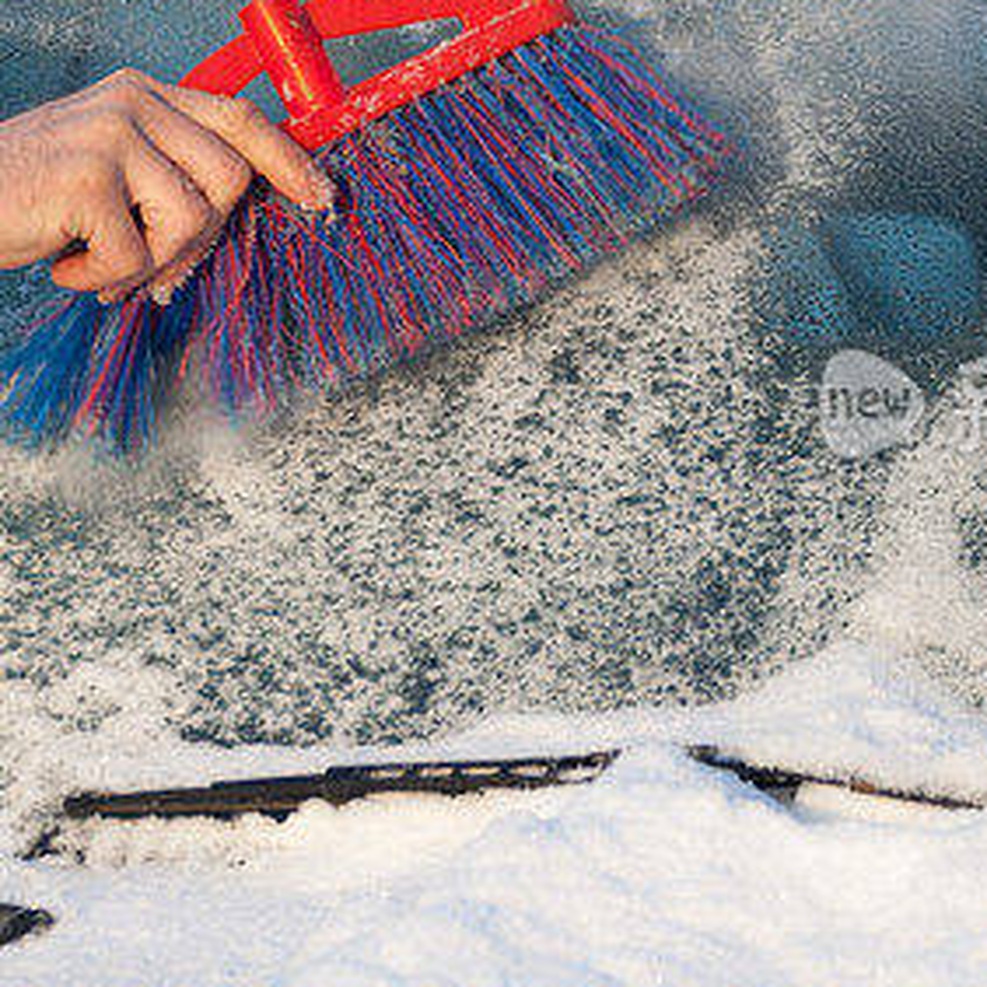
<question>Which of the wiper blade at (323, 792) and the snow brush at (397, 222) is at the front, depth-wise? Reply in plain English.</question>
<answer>In this photo, of the wiper blade at (323, 792) and the snow brush at (397, 222), the one closer to the camera is the wiper blade.</answer>
